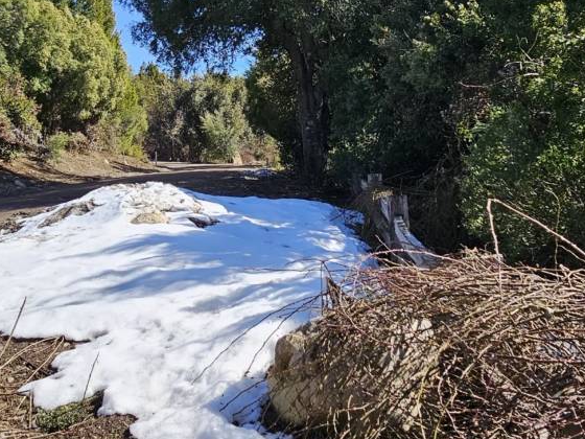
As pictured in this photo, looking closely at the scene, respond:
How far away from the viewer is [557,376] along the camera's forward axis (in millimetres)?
1725

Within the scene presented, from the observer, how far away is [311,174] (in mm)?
13743

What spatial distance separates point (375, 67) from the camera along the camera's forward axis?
1055 cm

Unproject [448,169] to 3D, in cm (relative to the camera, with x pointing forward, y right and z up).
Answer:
(780, 257, 83)

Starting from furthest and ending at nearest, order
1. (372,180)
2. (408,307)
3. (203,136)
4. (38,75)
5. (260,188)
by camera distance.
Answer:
(203,136)
(38,75)
(260,188)
(372,180)
(408,307)

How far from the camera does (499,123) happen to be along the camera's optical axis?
499cm

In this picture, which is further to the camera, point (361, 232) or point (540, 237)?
point (361, 232)

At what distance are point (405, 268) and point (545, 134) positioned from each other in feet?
9.64

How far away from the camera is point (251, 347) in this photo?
10.4 ft

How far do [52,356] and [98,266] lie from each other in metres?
1.52

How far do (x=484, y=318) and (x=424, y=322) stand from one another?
394mm

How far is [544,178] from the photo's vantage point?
14.2 feet

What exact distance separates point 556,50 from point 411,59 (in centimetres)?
425

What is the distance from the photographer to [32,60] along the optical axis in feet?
53.7

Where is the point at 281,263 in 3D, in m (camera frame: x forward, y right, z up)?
(5.07, -0.09, -0.44)

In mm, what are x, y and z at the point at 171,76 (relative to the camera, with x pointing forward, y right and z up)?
(15749, -3823, 4641)

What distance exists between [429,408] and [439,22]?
8.12m

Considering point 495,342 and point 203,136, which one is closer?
point 495,342

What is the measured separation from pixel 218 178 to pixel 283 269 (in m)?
10.6

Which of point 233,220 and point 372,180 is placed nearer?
point 233,220

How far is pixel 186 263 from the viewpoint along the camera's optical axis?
15.5ft

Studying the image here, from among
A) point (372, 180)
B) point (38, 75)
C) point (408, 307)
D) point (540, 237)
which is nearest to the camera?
point (408, 307)

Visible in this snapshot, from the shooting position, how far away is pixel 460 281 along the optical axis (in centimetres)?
209
